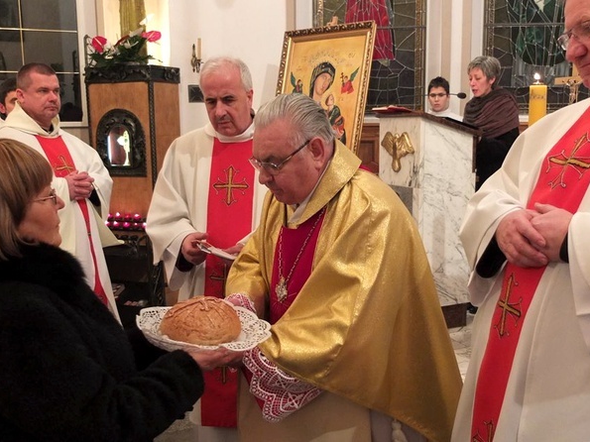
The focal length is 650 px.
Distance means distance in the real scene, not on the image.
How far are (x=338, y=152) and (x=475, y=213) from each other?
535 millimetres

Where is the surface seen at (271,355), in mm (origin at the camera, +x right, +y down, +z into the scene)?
(-75, 421, 2035)

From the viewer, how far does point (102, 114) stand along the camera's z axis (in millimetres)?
6290

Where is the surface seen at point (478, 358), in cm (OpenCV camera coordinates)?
(59, 44, 209)

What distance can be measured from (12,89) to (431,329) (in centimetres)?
400

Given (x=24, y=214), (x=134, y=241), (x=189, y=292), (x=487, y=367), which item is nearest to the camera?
(x=24, y=214)

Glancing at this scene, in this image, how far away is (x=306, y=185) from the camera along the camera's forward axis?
2256mm

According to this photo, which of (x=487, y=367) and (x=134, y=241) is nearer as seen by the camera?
(x=487, y=367)

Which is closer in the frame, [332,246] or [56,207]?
[56,207]

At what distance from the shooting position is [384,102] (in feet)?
26.4

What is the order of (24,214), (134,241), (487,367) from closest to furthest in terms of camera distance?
(24,214)
(487,367)
(134,241)

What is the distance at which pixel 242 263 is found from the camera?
2.73 meters

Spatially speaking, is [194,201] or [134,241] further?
[134,241]

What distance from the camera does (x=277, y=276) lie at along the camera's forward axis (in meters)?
2.46

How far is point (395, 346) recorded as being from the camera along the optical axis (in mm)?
2236

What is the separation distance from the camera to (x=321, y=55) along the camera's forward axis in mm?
5280

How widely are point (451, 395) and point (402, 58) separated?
631 centimetres

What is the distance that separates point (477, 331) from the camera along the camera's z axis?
84.6 inches

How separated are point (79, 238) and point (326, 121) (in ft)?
7.97

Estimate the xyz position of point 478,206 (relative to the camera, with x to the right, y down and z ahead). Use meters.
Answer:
(0.58, -0.05, 2.07)

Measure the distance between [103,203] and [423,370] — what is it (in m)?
2.91

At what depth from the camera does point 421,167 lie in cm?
485

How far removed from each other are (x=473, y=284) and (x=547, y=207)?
1.46ft
